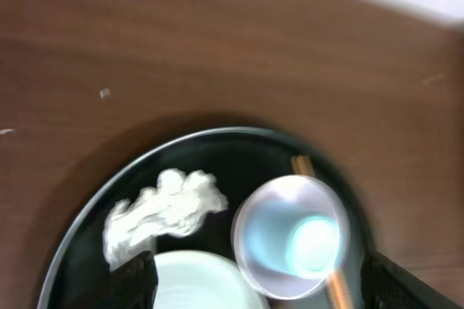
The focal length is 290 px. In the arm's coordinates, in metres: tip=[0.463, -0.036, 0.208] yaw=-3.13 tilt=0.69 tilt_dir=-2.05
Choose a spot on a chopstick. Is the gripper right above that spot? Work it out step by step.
Chopstick: at (338, 292)
Spot straight below the gripper: (181, 222)
Offset right in the picture ≈ 0.191 m
Offset up in the picture ≈ -0.086 m
Picture right, in the arm's axes = (cos(yaw), sin(yaw)) = (cos(-3.13), sin(-3.13)) = (-1.000, -0.012)
Picture up, in the arm's axes = (-sin(yaw), cos(yaw)) = (0.012, -1.000)
Move = offset right * picture right + offset up * picture up = 0.191 * (-1.000, -0.012) + (-0.086) * (0.012, -1.000) = (-0.192, 0.084) m
Target = tip + move = (0.463, -0.036) + (-0.192, 0.084) = (0.271, 0.048) m
Distance to move = sqrt((-0.192)^2 + 0.084^2) = 0.210 m
Lined up (within 0.02 m)? 0.210 >= 0.02, so no
